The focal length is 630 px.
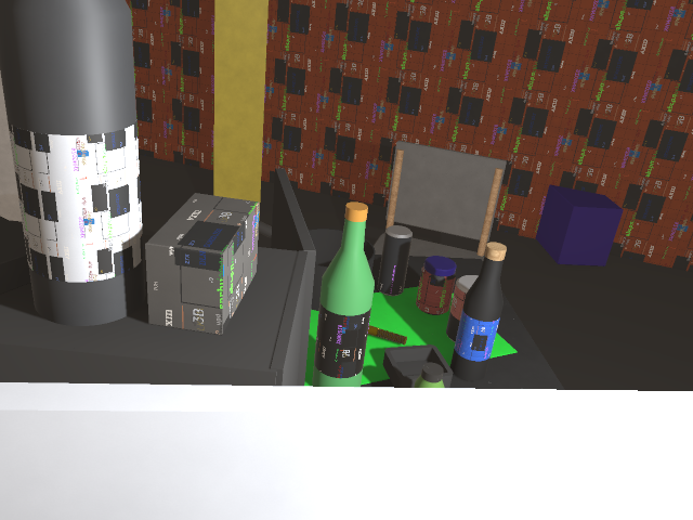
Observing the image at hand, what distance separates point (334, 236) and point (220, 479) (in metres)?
0.971

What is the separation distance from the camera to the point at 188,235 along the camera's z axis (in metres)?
0.495

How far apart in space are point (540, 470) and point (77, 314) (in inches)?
14.09

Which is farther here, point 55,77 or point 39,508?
point 55,77

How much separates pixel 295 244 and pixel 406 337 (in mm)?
435

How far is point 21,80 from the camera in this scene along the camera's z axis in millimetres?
413

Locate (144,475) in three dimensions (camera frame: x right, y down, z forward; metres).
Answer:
(-0.102, 0.108, 0.316)

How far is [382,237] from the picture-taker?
2544mm

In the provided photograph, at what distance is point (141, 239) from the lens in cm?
51.4

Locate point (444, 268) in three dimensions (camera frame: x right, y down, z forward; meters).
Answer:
(0.181, 0.015, 1.159)

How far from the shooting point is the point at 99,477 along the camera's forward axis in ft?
1.029

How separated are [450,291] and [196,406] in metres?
0.920

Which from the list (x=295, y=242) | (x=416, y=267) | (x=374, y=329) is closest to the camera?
(x=295, y=242)

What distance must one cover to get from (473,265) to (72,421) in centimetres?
119.2

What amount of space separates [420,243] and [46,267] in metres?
2.126

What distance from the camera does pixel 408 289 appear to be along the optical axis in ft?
4.194

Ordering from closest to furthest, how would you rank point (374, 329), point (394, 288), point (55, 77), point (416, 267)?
point (55, 77) → point (374, 329) → point (394, 288) → point (416, 267)

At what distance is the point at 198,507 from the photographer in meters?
0.331

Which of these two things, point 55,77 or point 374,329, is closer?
point 55,77

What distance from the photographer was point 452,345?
1.115 m

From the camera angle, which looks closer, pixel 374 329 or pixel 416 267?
pixel 374 329

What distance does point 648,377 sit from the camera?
265.9 centimetres

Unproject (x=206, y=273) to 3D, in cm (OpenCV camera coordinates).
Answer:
(-10.8, 1.0, 48.1)
